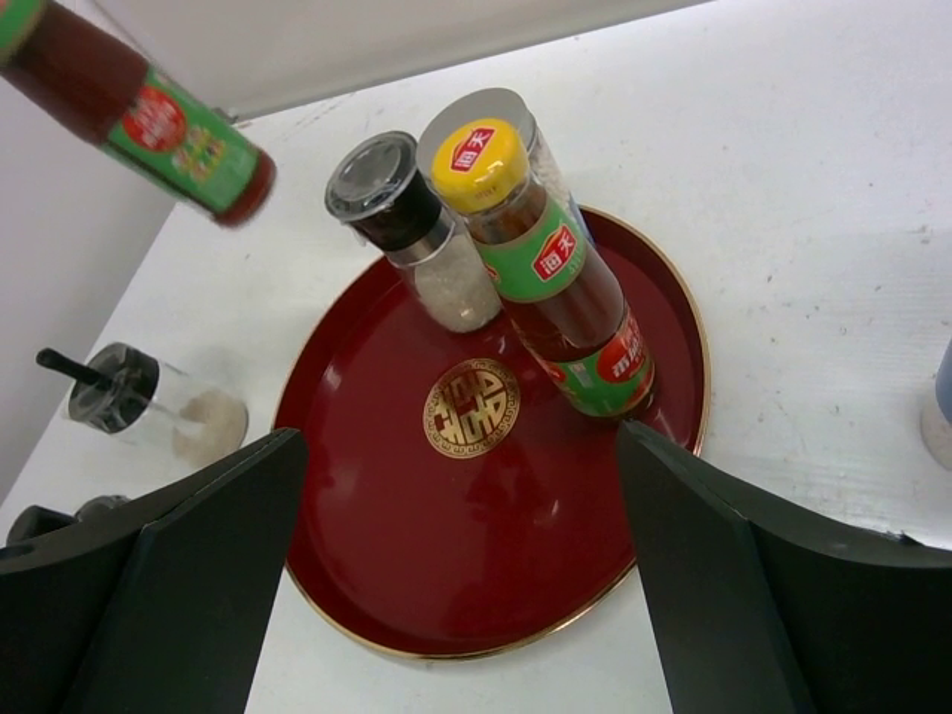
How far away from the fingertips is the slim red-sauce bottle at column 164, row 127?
0.246 metres
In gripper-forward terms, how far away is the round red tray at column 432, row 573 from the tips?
0.044 metres
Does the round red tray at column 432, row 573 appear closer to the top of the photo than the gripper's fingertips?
no
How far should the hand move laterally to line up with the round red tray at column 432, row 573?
left: 0.022 metres
